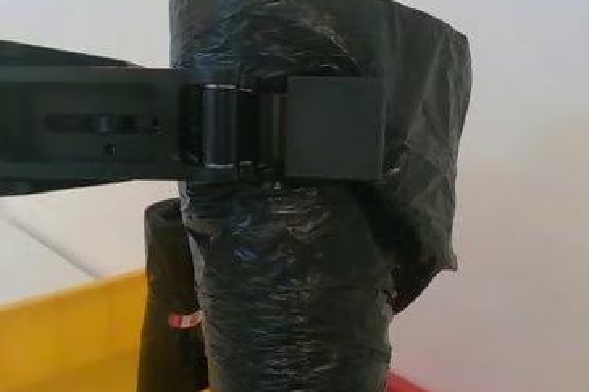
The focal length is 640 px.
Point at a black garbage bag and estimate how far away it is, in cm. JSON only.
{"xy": [305, 266], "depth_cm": 12.6}
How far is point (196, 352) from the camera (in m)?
0.43
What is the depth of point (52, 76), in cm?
10.8
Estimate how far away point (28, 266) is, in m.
0.66
